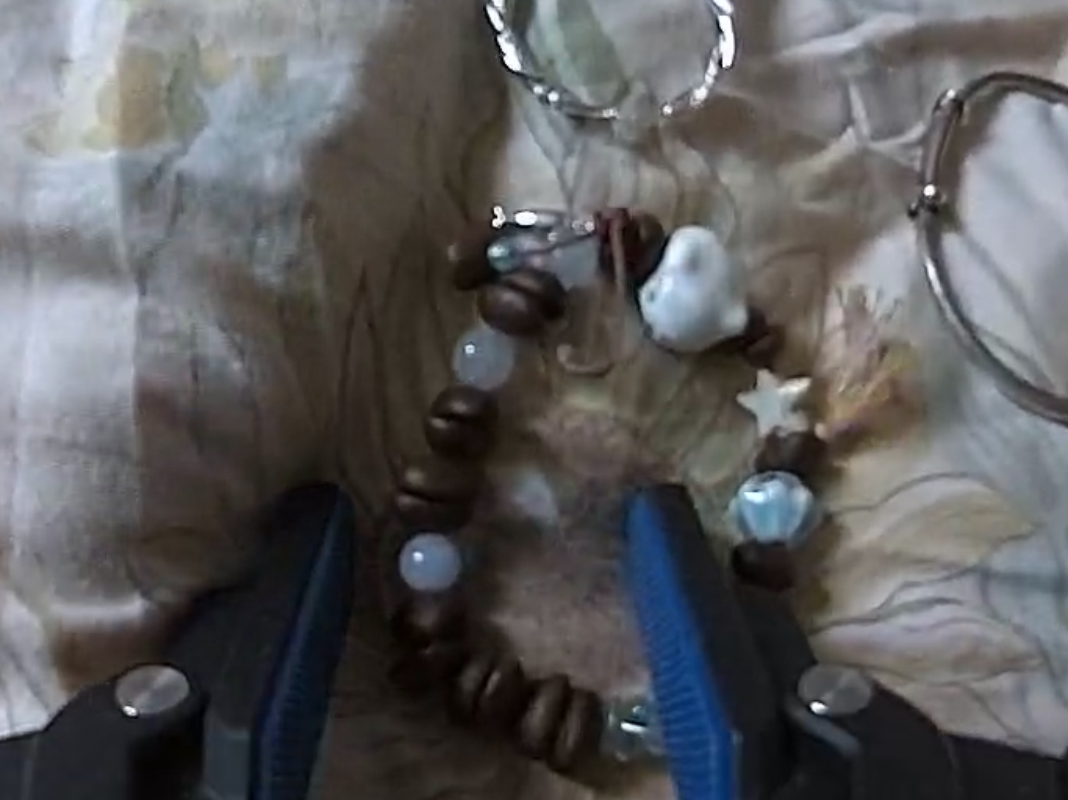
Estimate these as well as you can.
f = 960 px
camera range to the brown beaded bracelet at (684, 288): 12.3 cm.
